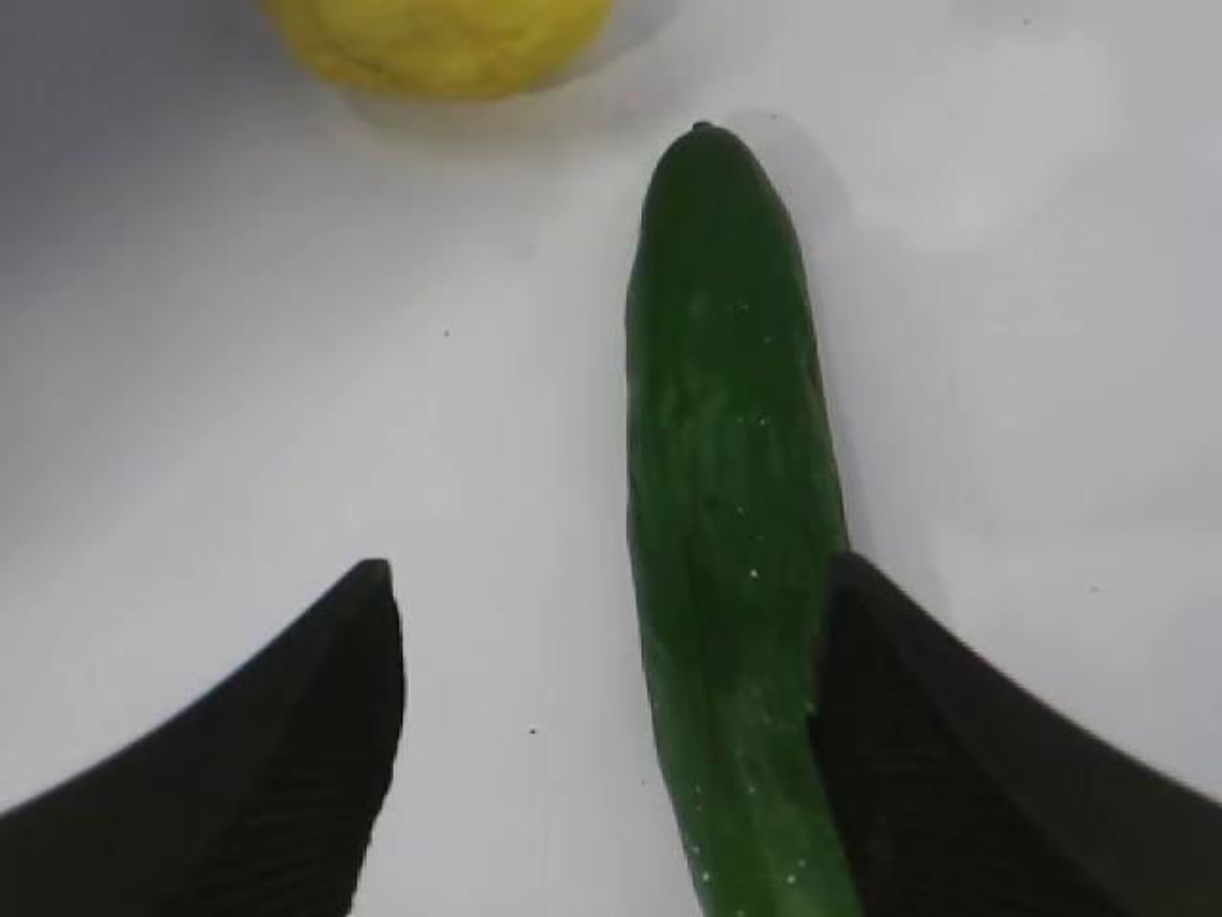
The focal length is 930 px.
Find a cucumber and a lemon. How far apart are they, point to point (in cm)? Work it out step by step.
Cucumber: pixel (736, 514), depth: about 16.1 cm
Lemon: pixel (447, 48), depth: about 17.6 cm
Offset in the image plane: about 10.0 cm
Depth offset = 17.6 - 16.1 = 1.5 cm
Distance = sqrt(offset in the image plane^2 + depth offset^2) = sqrt(10.0^2 + 1.5^2) = 10.1 cm
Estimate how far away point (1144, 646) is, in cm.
21.0
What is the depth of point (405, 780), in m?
0.20
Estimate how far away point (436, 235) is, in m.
0.20
